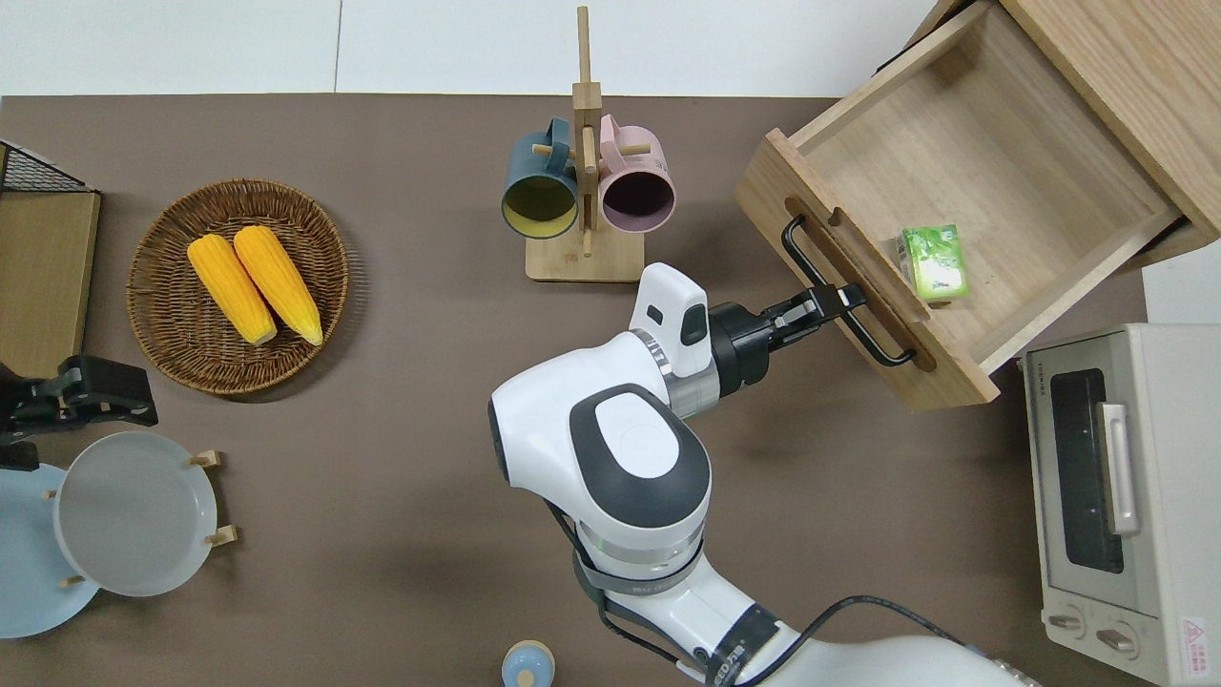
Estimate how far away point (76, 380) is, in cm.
42.7
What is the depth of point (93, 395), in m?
0.435
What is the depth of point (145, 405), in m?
0.477
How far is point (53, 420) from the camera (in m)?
0.443
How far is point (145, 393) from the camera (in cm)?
47.7
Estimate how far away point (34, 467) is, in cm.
50.7
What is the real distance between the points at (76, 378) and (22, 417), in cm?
4.3
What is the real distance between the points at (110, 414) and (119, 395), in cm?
3.2
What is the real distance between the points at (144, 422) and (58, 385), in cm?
8.5
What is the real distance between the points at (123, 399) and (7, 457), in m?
0.119
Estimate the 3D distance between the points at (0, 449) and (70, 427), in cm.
8.3
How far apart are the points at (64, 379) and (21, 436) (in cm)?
4.9
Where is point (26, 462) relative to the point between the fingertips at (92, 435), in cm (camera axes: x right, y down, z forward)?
-3.7, 1.8, -1.6
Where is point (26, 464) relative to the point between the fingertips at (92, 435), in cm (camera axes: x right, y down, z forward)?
-3.6, 1.9, -1.7
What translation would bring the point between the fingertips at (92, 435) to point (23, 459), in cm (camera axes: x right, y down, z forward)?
-3.8, 1.5, -1.8
